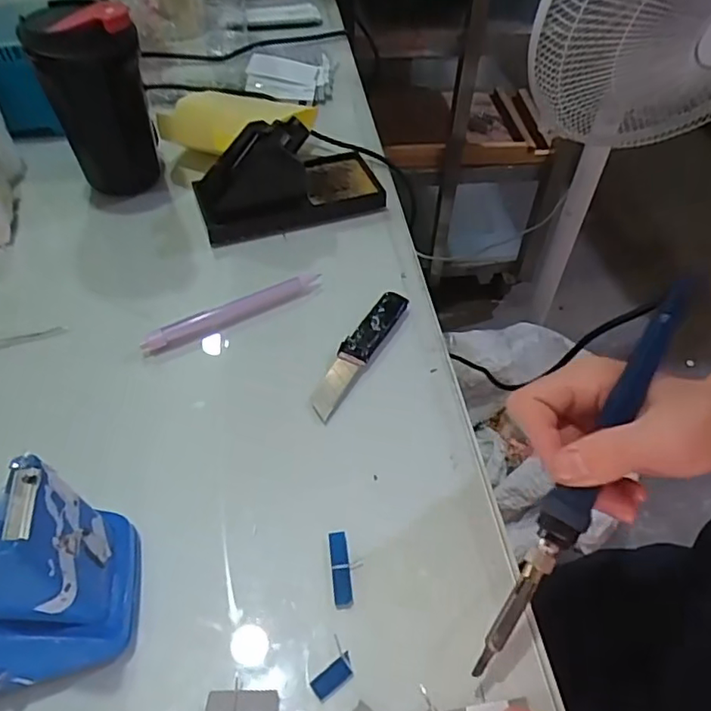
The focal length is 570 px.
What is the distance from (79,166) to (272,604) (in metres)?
0.424

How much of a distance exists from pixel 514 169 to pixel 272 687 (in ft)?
4.107

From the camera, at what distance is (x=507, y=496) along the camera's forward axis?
78.8 cm

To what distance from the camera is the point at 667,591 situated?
0.407 m

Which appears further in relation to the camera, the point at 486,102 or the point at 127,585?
the point at 486,102

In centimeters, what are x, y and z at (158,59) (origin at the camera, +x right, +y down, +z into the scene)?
(-23.5, -35.4, 68.6)

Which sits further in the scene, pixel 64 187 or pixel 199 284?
pixel 64 187

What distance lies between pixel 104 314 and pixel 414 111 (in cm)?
93.5

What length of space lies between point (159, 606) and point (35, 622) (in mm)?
63

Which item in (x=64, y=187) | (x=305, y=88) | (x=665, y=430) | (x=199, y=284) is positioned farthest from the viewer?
(x=305, y=88)

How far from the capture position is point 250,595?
297 mm

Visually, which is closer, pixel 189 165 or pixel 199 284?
pixel 199 284

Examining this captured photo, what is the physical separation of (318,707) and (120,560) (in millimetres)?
119

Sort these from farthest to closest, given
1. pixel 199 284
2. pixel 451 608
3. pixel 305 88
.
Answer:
pixel 305 88 → pixel 199 284 → pixel 451 608

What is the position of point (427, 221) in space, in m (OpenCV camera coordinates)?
(0.176, -0.328, 1.400)

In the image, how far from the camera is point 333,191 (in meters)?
0.513

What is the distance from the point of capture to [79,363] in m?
0.402

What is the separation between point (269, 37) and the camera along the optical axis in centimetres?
73.1

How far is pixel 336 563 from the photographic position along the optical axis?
0.309m

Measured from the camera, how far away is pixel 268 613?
292 mm

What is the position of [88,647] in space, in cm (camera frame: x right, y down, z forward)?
(-12.3, 13.5, 26.5)

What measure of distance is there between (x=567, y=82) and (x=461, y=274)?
897 mm

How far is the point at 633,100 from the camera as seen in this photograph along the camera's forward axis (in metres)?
0.712
